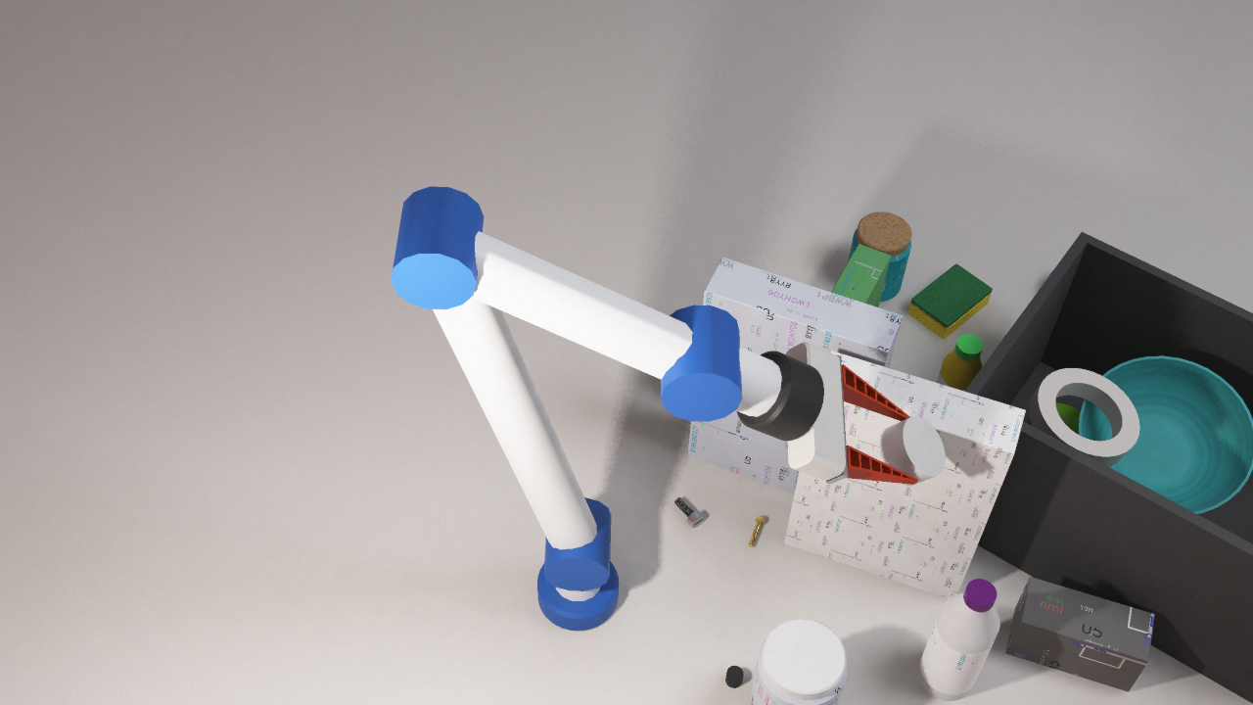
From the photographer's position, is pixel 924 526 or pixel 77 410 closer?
pixel 924 526

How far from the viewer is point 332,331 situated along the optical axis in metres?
1.83

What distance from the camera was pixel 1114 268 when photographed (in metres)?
1.66

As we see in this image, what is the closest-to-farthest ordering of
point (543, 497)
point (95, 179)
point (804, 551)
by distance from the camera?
point (543, 497)
point (804, 551)
point (95, 179)

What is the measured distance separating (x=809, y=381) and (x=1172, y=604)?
54.3 cm

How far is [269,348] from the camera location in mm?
1813

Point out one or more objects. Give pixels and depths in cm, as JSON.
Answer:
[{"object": "bottle", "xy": [959, 641], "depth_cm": 144.1}]

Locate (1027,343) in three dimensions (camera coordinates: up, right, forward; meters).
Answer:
(0.011, 0.454, 1.646)

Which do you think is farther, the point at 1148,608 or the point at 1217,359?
the point at 1217,359

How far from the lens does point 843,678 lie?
1428 millimetres

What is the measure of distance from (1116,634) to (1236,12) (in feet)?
4.01

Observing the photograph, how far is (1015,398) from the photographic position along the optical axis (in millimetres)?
1789

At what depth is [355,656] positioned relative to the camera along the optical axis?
1.55m

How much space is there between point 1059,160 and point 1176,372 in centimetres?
52.5

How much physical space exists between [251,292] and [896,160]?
906 mm

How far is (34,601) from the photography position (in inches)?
62.28

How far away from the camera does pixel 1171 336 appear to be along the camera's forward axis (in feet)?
5.48

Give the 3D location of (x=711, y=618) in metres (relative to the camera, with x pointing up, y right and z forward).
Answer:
(-0.291, 0.093, 1.590)
